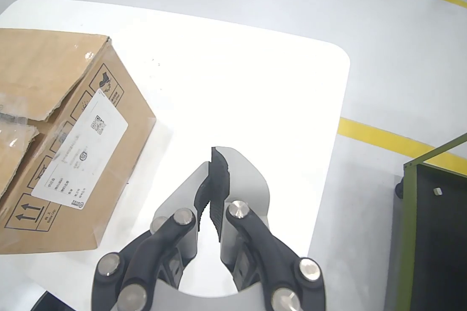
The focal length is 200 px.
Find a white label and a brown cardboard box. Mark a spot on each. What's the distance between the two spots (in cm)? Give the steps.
White label: pixel (70, 179), depth ~ 22.2 cm
Brown cardboard box: pixel (23, 89), depth ~ 20.5 cm
Gap in the image plane ~ 10.5 cm
Depth gap = 22.2 - 20.5 = 1.7 cm
Total distance = sqrt(gap in the image plane**2 + depth gap**2) = sqrt(10.5**2 + 1.7**2) = 10.6 cm
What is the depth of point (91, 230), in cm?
28.3
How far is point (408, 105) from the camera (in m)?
1.00
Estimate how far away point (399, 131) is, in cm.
95.6
